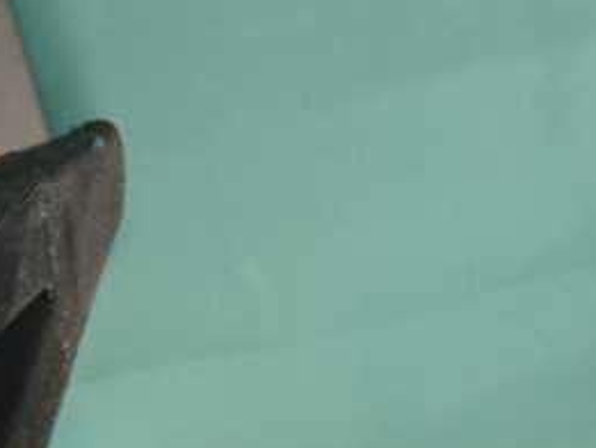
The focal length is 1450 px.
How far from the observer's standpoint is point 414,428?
481 millimetres

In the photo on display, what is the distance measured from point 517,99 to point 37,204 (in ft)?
1.012

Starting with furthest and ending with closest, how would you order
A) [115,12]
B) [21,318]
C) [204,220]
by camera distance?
[204,220]
[115,12]
[21,318]

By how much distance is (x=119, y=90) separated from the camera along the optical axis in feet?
1.351

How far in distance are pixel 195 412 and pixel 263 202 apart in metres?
0.076

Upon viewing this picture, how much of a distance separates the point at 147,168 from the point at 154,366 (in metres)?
0.068

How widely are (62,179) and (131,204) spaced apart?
0.944 feet

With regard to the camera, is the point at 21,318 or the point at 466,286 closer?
the point at 21,318

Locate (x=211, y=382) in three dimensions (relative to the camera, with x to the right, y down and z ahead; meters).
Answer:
(-0.027, 0.049, 0.462)

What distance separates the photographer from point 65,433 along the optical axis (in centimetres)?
46.4

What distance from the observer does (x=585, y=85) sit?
1.412 ft

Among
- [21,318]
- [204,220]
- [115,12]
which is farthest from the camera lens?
[204,220]

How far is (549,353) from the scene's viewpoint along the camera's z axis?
474 mm

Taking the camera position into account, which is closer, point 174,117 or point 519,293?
point 174,117

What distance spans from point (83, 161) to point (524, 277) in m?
0.324

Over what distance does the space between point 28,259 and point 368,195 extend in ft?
1.004

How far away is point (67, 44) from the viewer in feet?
1.323

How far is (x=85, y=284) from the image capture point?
15.4 cm

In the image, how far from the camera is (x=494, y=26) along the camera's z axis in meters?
0.417

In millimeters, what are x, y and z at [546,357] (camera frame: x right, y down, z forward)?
(81, 43, 475)

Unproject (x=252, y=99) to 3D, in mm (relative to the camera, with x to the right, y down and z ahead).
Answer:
(-13, -36, 419)

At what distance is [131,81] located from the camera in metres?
0.411
